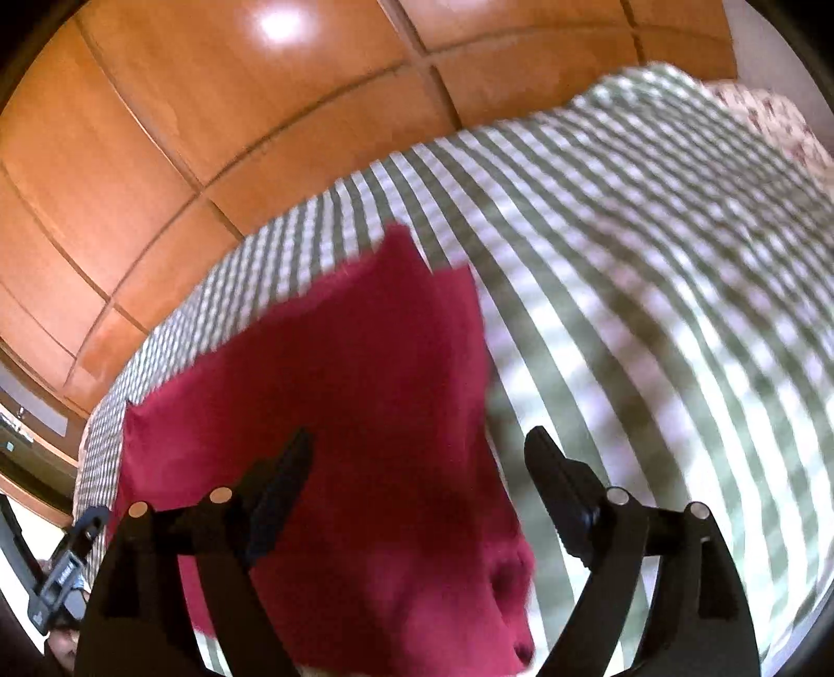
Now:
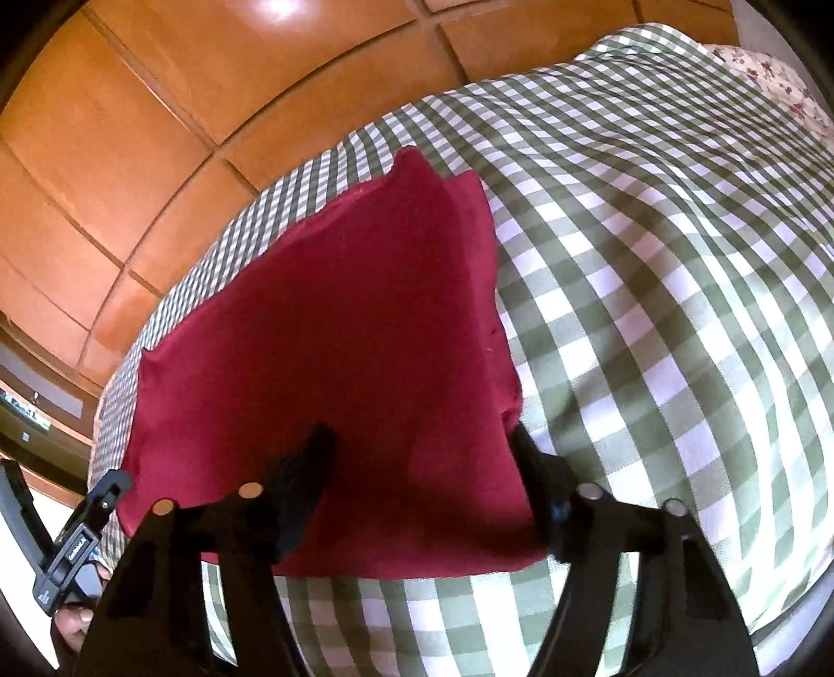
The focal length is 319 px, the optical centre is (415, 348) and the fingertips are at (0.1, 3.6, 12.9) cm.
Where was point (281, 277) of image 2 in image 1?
[263, 354]
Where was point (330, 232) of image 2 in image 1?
[313, 317]
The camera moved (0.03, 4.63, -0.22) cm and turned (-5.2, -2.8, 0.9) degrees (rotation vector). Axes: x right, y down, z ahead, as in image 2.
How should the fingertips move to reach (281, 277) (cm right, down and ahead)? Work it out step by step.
Match in image 1: (263, 354)
Lens distortion: too large to triangulate
Estimated depth ≈ 21.1 cm
Right of the camera ≈ -9.6 cm
Down from the camera ≈ -5.1 cm
Offset = (right, down, depth) − fingertips = (-9.6, -5.1, 21.1) − (0.1, 3.6, 12.9) = (-9.7, -8.7, 8.2) cm
If I closed now, would that point be between the fingertips? no
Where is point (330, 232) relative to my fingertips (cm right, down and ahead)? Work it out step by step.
Match in image 1: (313, 317)
Lens distortion: too large to triangulate
Estimated depth ≈ 20.7 cm
Right of the camera ≈ -5.9 cm
Down from the camera ≈ -8.1 cm
Offset = (right, down, depth) − fingertips = (-5.9, -8.1, 20.7) − (0.1, 3.6, 12.9) = (-6.0, -11.7, 7.8) cm
If I closed now, would that point be between the fingertips? no
